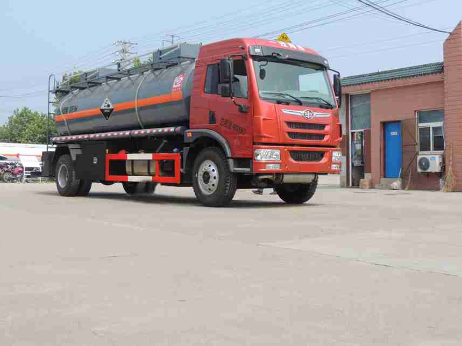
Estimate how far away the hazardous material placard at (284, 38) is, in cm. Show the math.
Edge pixels: (276, 37), (292, 41)
Real size ≈ 29.0 cm
Apparent size = √((292 − 276)² + (41 − 37)²) = 16 px
Focal length ≈ 620 px
Distance = focal length × real size ÷ apparent size = 620 × 29.0 ÷ 16 = 1123.8 cm
